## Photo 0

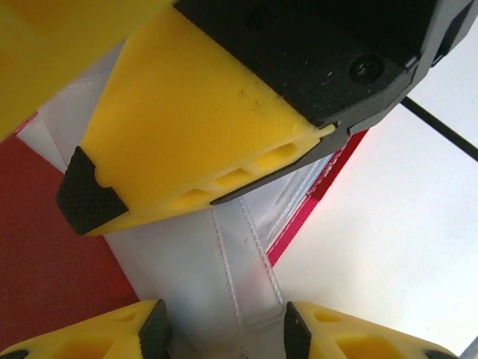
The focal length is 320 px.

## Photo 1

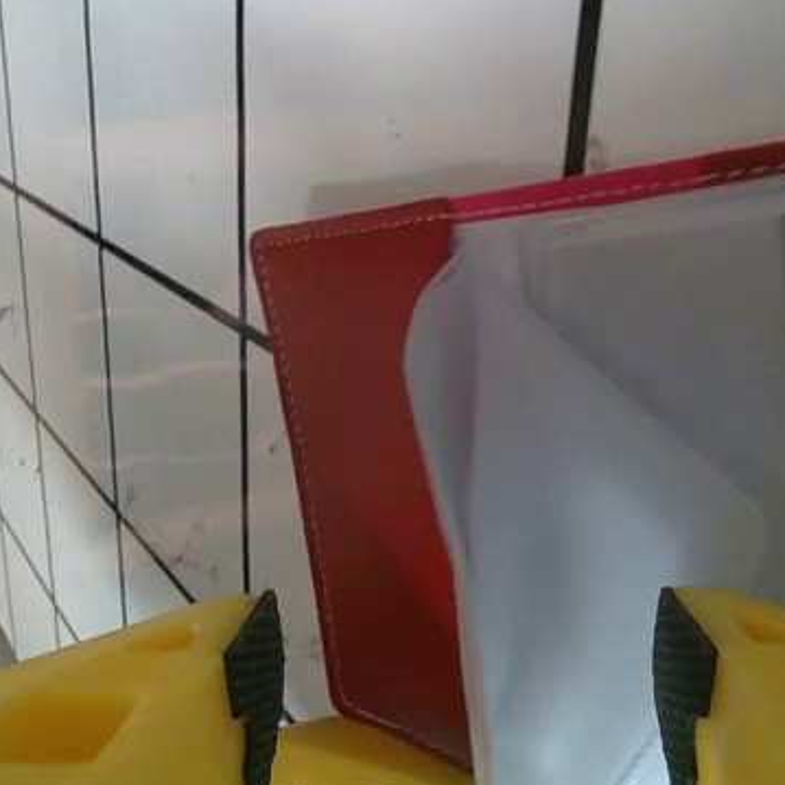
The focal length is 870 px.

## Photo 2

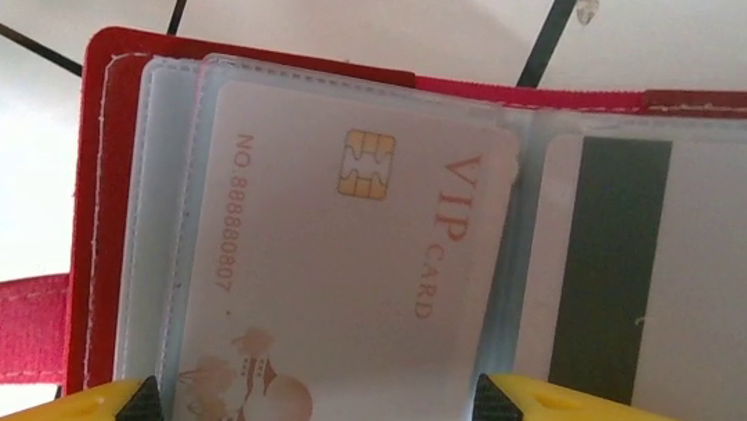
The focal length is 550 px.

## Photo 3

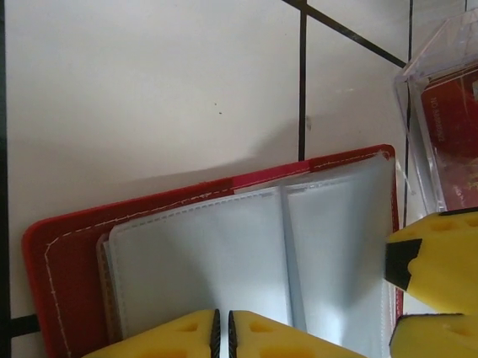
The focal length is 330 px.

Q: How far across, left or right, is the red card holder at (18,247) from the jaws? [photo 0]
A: 7.1 cm left
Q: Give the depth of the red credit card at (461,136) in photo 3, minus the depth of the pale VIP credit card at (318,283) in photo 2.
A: 9.4 cm
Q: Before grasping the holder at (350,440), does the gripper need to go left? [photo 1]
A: yes
